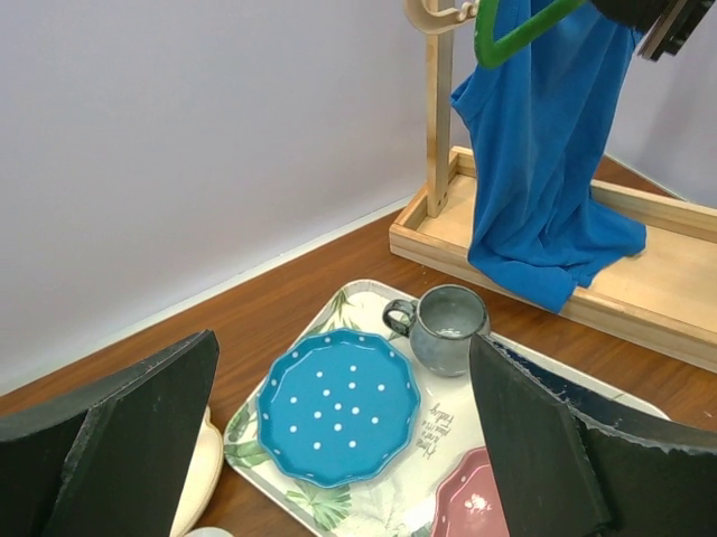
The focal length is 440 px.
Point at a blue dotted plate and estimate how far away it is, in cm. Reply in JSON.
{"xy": [340, 399], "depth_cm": 53.1}
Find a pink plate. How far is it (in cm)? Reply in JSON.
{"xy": [468, 509], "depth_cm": 43.8}
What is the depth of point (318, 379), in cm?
55.1
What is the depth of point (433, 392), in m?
0.53
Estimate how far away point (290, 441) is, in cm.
50.4
